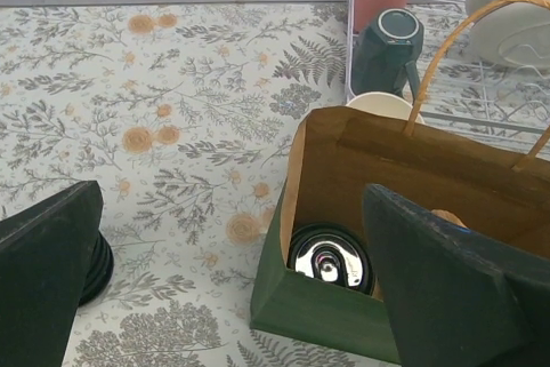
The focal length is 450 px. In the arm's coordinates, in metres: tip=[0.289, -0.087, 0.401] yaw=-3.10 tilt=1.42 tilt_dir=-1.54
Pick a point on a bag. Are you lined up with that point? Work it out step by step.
Bag: at (543, 207)
Where the gripper would land if lowered vertically: (210, 341)
Gap right in the image ≈ 0.237 m
Gap up in the image ≈ 0.065 m
Image right, in the arm's axes = (cos(yaw), sin(yaw)) = (cos(-3.10), sin(-3.10)) = (-0.999, -0.042)
Image up, in the arm's axes = (-sin(yaw), cos(yaw)) = (0.042, -0.999)
Move = gap right * image right + gap up * image up = 0.237 * (-0.999, -0.042) + 0.065 * (0.042, -0.999) = (-0.234, -0.075) m
New position = tip + move = (0.289, -0.087) + (-0.234, -0.075) = (0.055, -0.162) m
Length of the move = sqrt((-0.234)^2 + (-0.075)^2) = 0.246 m
Lined up (within 0.02 m)? 0.246 >= 0.02, so no
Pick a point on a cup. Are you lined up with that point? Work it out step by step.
Cup: at (383, 104)
Where the gripper would land if lowered vertically: (210, 341)
Gap right in the image ≈ 0.168 m
Gap up in the image ≈ 0.208 m
Image right, in the arm's axes = (cos(yaw), sin(yaw)) = (cos(-3.10), sin(-3.10)) = (-0.999, -0.042)
Image up, in the arm's axes = (-sin(yaw), cos(yaw)) = (0.042, -0.999)
Move = gap right * image right + gap up * image up = 0.168 * (-0.999, -0.042) + 0.208 * (0.042, -0.999) = (-0.159, -0.215) m
New position = tip + move = (0.289, -0.087) + (-0.159, -0.215) = (0.130, -0.302) m
Length of the move = sqrt((-0.159)^2 + (-0.215)^2) = 0.267 m
Lined up (within 0.02 m)? 0.267 >= 0.02, so no
